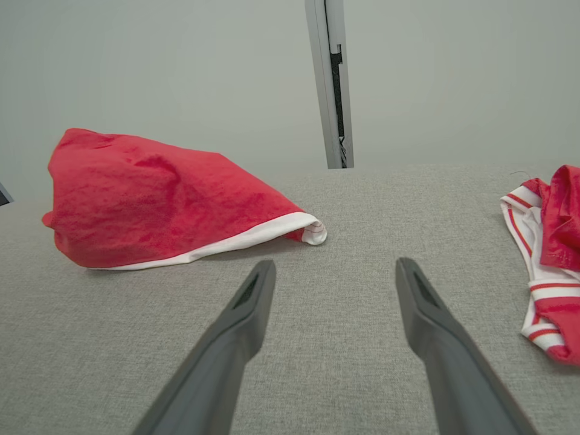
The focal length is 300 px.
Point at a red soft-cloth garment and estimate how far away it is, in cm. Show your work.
Pixel: (161, 206)
Opposite edges: (54, 194), (325, 229)
Apparent size = √((325 − 54)² + (229 − 194)²) = 273 px
True size ≈ 21.0 cm
Depth = focal length × true size / apparent size = 300 × 21.0 / 273 = 23.1 cm
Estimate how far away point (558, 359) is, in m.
0.153
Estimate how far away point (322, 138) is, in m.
0.686
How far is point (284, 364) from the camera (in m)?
0.177
